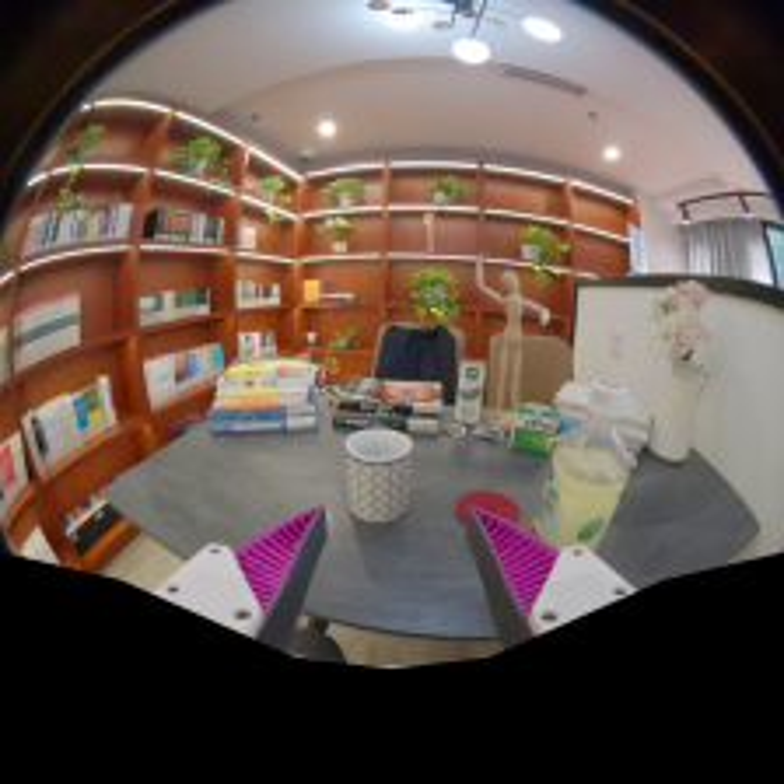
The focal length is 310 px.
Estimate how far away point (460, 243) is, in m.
2.323
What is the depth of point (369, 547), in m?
0.309
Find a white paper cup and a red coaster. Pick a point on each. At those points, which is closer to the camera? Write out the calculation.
White paper cup: pixel (376, 460), depth ≈ 32.1 cm
Red coaster: pixel (495, 502), depth ≈ 38.4 cm
Compare the depths: 32.1 < 38.4
Closer to the camera: white paper cup
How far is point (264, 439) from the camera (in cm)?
54.8
